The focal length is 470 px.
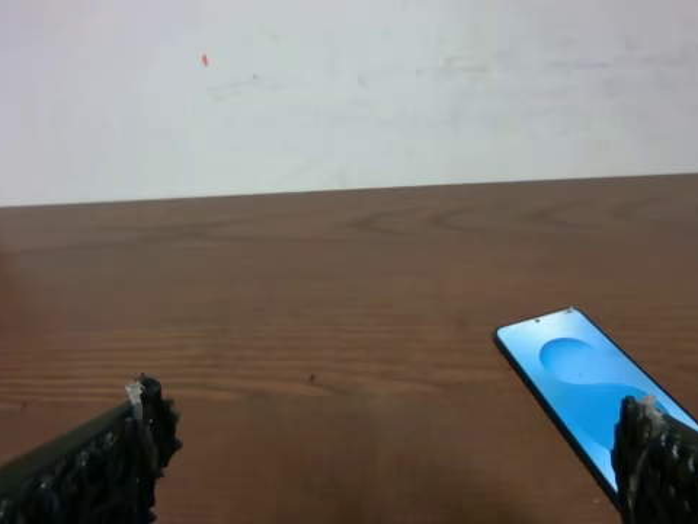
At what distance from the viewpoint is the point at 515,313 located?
1.218 feet

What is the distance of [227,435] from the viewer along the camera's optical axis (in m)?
0.303

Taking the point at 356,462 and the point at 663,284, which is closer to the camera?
the point at 356,462

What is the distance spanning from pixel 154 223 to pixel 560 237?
462 mm

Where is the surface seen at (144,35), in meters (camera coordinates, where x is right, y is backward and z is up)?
(-0.225, -0.547, 0.252)

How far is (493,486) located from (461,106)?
437 mm

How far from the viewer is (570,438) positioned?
26.4 cm

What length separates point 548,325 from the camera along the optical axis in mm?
343

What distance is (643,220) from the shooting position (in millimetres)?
480

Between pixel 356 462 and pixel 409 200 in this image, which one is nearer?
pixel 356 462

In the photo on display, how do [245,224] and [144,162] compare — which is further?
[144,162]

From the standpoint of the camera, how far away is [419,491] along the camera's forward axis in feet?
0.834

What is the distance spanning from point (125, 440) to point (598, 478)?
0.248 meters

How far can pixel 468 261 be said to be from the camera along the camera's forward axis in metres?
0.444

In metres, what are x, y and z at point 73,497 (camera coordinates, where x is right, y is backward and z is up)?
(-0.043, -0.077, -0.037)

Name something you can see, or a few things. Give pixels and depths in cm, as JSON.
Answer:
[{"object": "pale wall", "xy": [393, 88], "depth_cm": 55.1}]

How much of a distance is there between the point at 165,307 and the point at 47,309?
0.109 m

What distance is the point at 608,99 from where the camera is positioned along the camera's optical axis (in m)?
0.534
